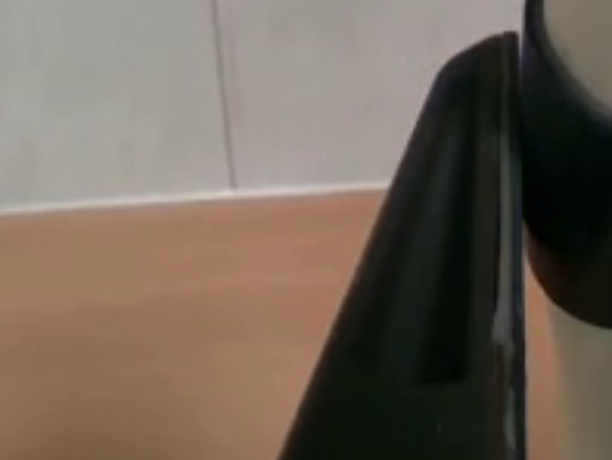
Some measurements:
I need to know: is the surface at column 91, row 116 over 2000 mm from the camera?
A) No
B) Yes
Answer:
A) No
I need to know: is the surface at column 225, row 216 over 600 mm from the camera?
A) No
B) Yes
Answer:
B) Yes
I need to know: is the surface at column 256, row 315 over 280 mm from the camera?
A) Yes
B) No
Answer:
A) Yes
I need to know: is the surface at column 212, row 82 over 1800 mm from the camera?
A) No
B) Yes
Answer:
A) No
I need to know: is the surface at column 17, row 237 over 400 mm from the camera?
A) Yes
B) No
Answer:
A) Yes
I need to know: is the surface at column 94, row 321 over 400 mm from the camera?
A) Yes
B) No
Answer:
A) Yes
